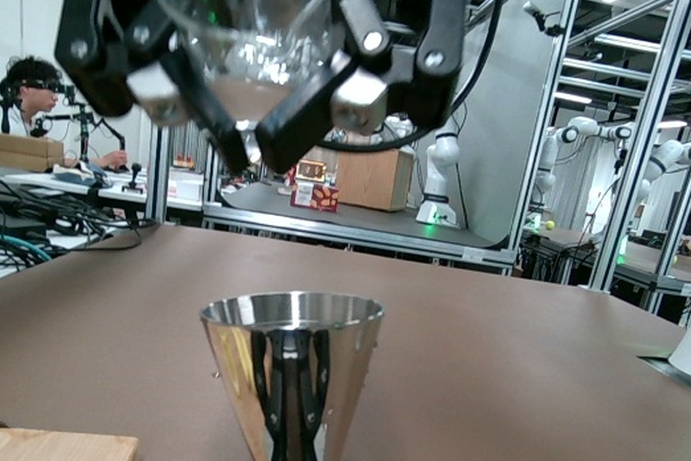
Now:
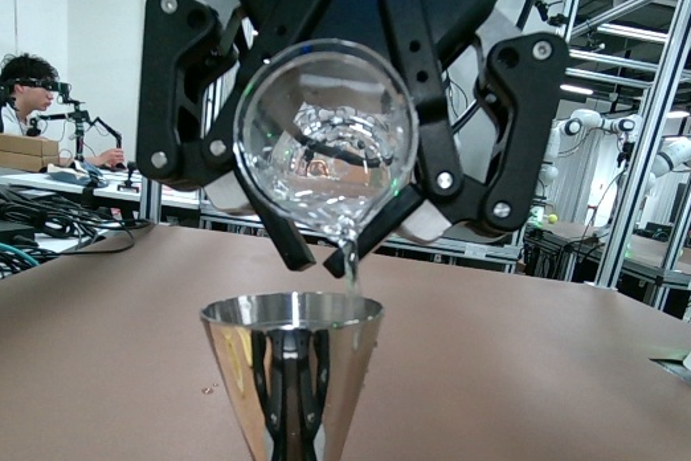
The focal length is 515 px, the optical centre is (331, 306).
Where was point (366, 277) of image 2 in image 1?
[365, 278]
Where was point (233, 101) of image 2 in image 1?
moved
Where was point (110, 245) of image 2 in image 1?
[118, 243]
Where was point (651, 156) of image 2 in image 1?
[644, 164]
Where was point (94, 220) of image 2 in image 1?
[102, 219]
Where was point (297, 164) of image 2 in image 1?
moved
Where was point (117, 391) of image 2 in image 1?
[133, 373]
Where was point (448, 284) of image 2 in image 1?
[445, 286]
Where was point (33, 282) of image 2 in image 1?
[48, 275]
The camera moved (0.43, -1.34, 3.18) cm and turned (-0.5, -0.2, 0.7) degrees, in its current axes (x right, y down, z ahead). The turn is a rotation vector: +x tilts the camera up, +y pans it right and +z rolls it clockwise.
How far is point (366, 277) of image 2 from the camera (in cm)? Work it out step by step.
Match in image 1: (365, 278)
Lens distortion: small
With the camera's turn undone = (365, 278) rotated by (0.5, 0.2, -0.7) degrees = (366, 273)
Parallax in y = 273 − 277 = -4 px, too small to triangulate
Depth ≈ 102.5 cm
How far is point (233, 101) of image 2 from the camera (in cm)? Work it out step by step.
Match in image 1: it moved, so can't triangulate
Depth ≈ 17.5 cm
